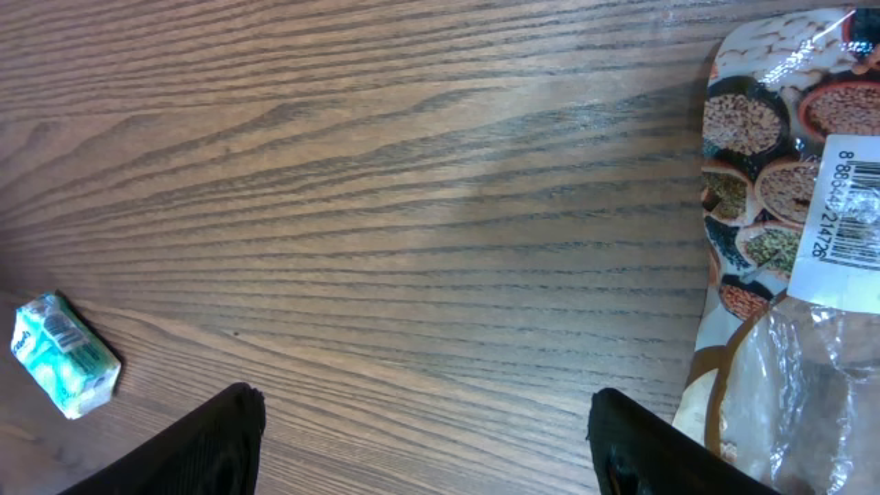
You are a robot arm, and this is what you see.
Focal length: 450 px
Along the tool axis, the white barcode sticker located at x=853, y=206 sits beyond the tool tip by 20 millimeters.
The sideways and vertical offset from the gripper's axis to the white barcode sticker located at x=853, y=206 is 91 millimeters right and 39 millimeters up.
